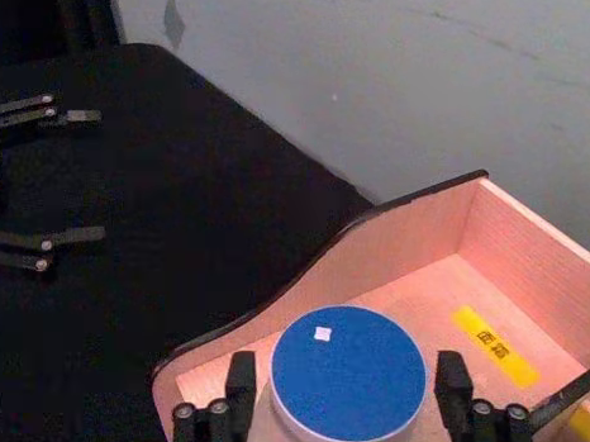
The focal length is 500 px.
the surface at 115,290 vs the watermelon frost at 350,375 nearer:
the watermelon frost at 350,375
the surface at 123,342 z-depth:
345 millimetres
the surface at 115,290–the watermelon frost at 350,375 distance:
268 millimetres
